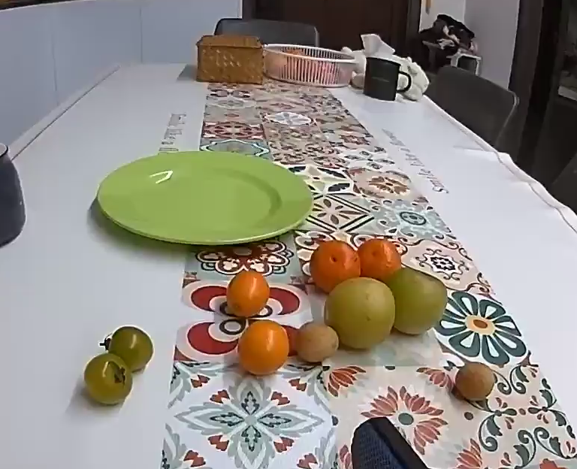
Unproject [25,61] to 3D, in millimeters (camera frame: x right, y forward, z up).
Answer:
(-1006, 1558, 742)

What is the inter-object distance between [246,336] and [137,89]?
0.84 metres

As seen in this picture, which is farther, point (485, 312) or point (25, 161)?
point (25, 161)

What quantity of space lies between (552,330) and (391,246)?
0.596ft

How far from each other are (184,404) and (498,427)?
0.695 feet

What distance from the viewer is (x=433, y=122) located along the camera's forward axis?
990 mm

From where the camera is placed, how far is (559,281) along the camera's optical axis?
1.511 feet

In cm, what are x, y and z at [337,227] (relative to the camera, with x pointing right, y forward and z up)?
(5.1, 47.8, 0.8)

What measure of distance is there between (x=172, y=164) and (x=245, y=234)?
0.598 ft

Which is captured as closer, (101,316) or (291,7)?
(101,316)

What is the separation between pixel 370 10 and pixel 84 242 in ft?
8.32

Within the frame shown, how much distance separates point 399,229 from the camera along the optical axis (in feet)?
1.62

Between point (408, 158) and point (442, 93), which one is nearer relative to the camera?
point (408, 158)

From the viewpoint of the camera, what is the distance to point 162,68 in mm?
1208

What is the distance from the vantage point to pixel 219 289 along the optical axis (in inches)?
14.11

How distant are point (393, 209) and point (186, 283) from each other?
0.28 meters

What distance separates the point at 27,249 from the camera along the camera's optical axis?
37.5 cm

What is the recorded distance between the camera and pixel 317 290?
37.7 cm

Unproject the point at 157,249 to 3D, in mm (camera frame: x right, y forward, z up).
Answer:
(-116, 399, -13)

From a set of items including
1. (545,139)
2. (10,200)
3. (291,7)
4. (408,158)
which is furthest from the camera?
(291,7)

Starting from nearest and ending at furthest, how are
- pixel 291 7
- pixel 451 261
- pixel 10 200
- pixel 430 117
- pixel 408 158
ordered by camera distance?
pixel 10 200 < pixel 451 261 < pixel 408 158 < pixel 430 117 < pixel 291 7

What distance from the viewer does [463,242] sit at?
1.627 ft

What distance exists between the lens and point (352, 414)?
0.27m
